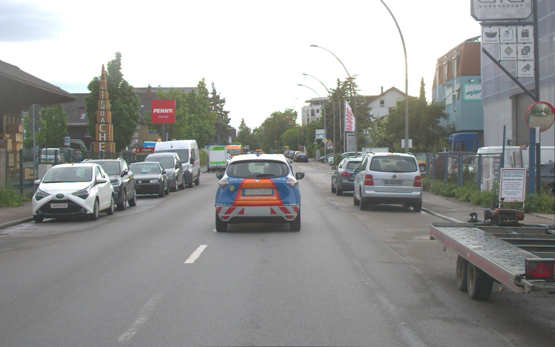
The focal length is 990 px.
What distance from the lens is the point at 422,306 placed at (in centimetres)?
1004

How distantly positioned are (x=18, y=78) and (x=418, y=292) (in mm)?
43290

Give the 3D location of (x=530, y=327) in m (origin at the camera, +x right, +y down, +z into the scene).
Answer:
(2.31, 1.41, 8.98)

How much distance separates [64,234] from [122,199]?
7.79 meters

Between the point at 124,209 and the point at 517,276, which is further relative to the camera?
the point at 124,209

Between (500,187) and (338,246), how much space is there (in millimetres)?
12991

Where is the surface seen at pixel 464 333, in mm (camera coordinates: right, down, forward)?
(1638, 1407, 8567)

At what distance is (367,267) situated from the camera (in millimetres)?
13998

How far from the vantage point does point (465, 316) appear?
9.71m

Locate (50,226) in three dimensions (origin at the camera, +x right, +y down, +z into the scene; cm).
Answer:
(-527, 131, 2318)

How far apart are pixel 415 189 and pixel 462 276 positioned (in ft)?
48.4

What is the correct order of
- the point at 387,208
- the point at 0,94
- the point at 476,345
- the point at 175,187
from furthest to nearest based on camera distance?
1. the point at 0,94
2. the point at 175,187
3. the point at 387,208
4. the point at 476,345

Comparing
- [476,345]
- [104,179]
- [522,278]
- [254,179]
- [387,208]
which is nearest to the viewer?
[476,345]

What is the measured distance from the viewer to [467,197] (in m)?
32.6

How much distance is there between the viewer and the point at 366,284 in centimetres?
1191

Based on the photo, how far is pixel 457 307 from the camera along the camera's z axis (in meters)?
10.1

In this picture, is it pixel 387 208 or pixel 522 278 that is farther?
pixel 387 208

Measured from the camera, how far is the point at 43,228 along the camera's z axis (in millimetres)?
22744

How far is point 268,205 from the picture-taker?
18799mm

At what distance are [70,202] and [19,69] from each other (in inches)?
1175

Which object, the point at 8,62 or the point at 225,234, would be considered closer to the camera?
the point at 225,234

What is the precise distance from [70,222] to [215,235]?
6556 millimetres

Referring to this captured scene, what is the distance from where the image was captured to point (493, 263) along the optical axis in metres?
9.60
